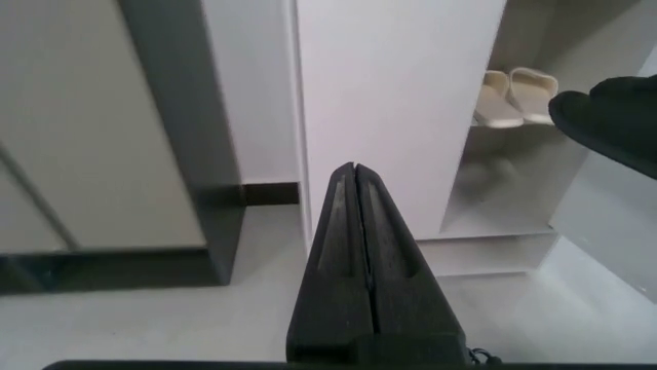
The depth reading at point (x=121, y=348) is 23.2 inches.
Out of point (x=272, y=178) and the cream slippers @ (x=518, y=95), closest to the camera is the cream slippers @ (x=518, y=95).
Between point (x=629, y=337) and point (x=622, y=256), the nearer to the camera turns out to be point (x=622, y=256).
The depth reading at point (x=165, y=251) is 25.4 inches.
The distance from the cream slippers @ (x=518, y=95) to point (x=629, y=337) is 19.1 inches.
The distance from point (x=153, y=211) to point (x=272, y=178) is 12.6 inches.
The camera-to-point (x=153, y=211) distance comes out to 21.3 inches.
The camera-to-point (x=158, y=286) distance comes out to 26.2 inches.
